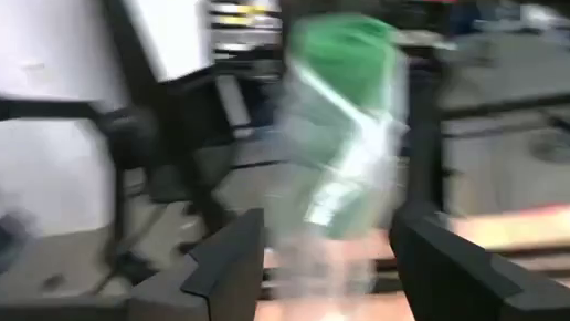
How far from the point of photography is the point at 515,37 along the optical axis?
1168mm

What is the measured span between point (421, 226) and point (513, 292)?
1.25 inches

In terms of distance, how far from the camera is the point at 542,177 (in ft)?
6.816

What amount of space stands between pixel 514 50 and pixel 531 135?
70.78 inches

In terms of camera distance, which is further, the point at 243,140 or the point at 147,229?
the point at 243,140

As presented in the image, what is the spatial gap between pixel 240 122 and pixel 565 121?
8.306ft

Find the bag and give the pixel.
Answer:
(324,239)

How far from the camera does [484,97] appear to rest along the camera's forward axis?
827 mm

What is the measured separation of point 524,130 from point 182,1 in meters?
2.683

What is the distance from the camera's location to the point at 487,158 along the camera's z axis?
7.873 feet

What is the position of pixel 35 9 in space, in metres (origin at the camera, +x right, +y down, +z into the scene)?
(-1.717, -1.038, 2.508)

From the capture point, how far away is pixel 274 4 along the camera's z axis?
25.8cm

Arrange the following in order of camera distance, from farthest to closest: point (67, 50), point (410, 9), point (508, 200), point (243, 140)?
point (243, 140) > point (67, 50) > point (508, 200) > point (410, 9)

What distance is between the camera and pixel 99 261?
2.429 meters

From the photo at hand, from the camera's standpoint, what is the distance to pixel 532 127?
257.5cm

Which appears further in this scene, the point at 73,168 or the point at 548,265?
the point at 73,168

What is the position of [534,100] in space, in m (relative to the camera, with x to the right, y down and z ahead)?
(0.566, -0.137, 0.787)

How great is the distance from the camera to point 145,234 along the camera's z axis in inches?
106.16
